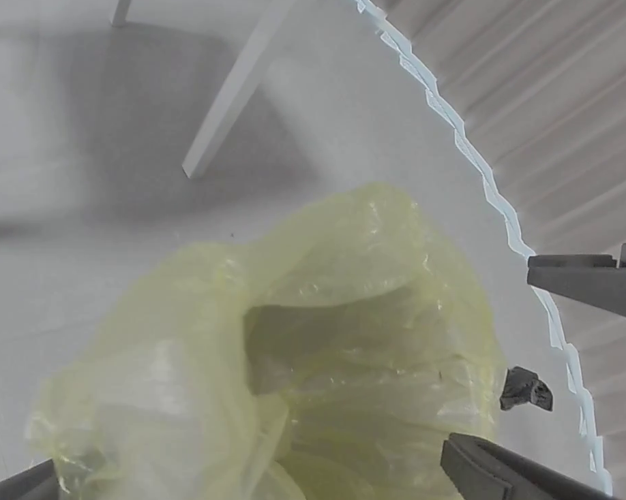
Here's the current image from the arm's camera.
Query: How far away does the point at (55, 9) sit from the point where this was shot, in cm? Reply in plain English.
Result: From the viewpoint of this photo, the point at (55, 9) is 47.4 cm away.
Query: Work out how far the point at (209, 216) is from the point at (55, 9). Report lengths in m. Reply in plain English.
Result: Measured in 3D, the distance from the point at (209, 216) to the point at (55, 9) is 0.511 m.
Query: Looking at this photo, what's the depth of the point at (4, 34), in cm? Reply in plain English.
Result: The point at (4, 34) has a depth from the camera of 39.3 cm.
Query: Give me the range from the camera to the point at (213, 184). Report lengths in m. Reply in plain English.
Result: From where the picture was taken, the point at (213, 184) is about 0.516 m away.
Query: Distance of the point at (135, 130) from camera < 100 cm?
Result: Yes
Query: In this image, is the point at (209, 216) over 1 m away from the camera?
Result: No
